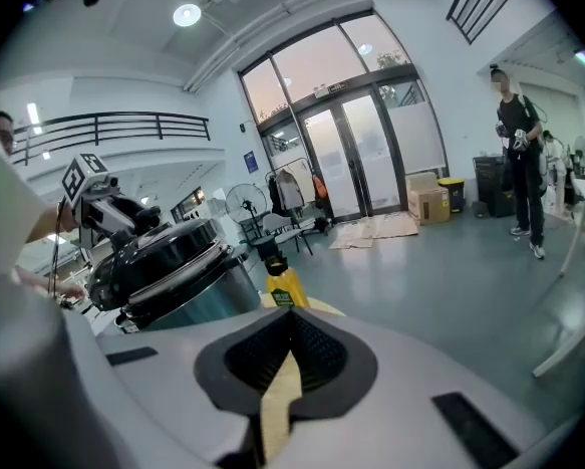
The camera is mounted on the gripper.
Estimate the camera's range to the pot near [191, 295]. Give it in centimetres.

16.9 cm.

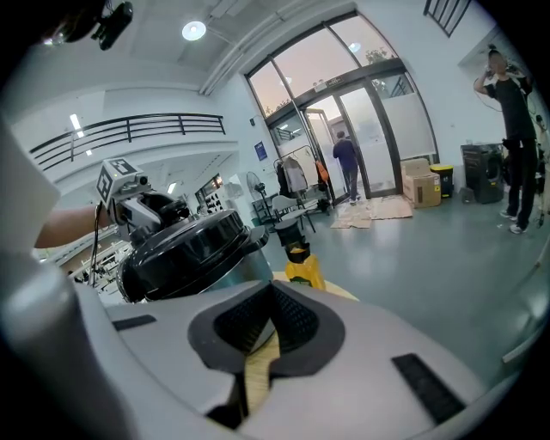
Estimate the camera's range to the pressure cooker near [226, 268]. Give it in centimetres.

15.6 cm.

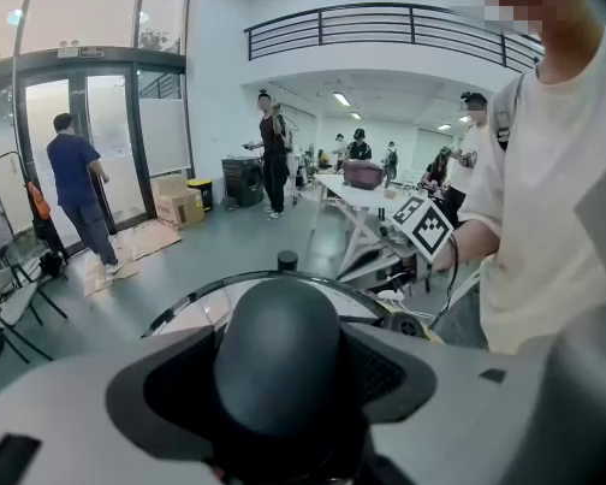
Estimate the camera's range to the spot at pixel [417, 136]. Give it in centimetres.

544.9 cm.

